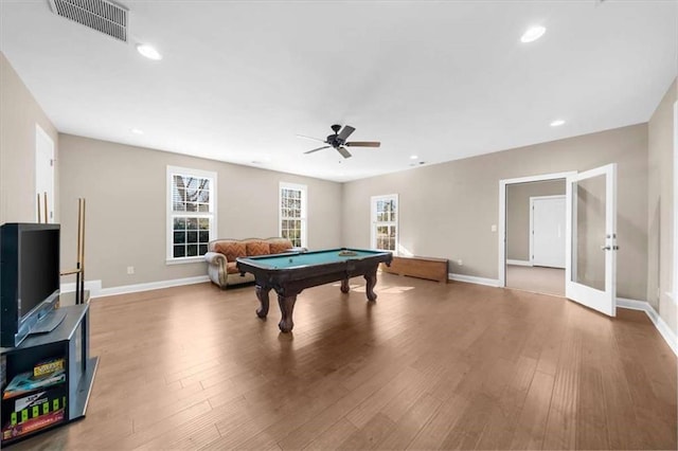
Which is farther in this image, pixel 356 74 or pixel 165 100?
pixel 165 100

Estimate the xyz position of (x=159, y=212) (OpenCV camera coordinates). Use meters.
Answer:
(-3.38, -0.25, 4.77)

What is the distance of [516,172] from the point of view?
15.3 feet

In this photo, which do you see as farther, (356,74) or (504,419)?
(356,74)

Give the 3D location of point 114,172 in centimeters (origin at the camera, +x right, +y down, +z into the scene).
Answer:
(-383, -91, 433)

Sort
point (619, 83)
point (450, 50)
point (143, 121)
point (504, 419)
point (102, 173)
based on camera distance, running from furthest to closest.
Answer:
point (102, 173) → point (143, 121) → point (619, 83) → point (450, 50) → point (504, 419)

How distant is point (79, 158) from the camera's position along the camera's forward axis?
159 inches

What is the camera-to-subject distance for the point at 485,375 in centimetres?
202

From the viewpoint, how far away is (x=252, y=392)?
71.7 inches

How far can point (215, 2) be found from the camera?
1.61 meters

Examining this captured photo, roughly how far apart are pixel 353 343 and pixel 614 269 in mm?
3446

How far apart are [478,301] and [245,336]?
3406 millimetres

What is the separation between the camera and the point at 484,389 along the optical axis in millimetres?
1850

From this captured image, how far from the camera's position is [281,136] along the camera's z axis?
3969mm

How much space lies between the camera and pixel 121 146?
440 cm

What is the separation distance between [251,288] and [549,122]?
5395 millimetres

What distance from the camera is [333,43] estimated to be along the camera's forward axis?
197 centimetres

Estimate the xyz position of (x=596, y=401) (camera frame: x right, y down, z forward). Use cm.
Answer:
(174, 119, 171)

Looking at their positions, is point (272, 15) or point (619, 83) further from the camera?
point (619, 83)

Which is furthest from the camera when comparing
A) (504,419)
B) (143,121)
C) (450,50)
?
(143,121)

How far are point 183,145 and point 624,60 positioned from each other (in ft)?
18.6

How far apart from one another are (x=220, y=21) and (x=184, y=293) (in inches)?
161

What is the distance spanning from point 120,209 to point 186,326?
9.37 feet
